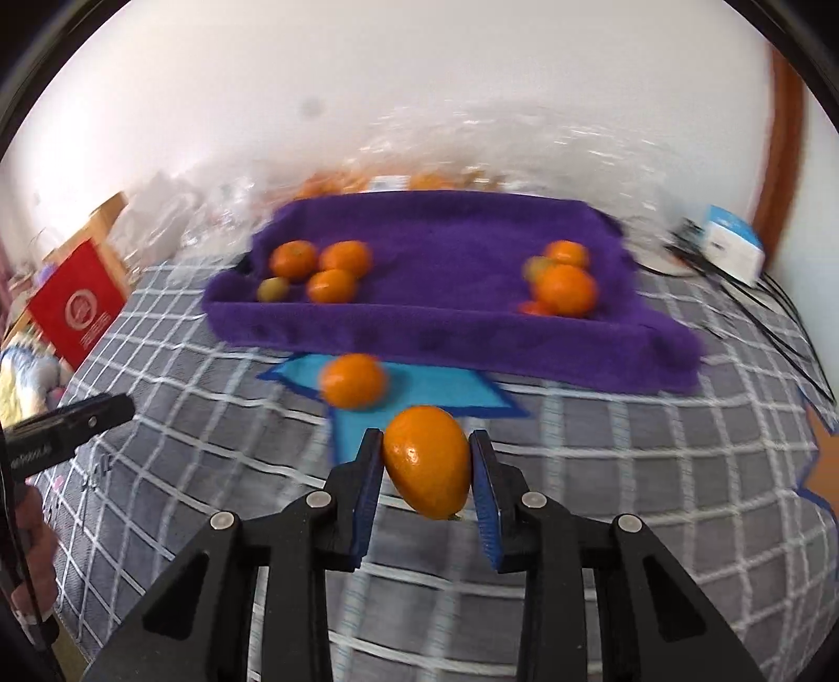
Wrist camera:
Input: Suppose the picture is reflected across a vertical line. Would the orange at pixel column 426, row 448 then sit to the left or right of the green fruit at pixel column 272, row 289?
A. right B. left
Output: B. left
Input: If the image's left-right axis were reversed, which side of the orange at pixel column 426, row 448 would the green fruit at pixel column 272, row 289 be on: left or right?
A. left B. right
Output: B. right
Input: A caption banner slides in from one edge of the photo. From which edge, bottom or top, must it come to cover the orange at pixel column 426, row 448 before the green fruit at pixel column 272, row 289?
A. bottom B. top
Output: A. bottom
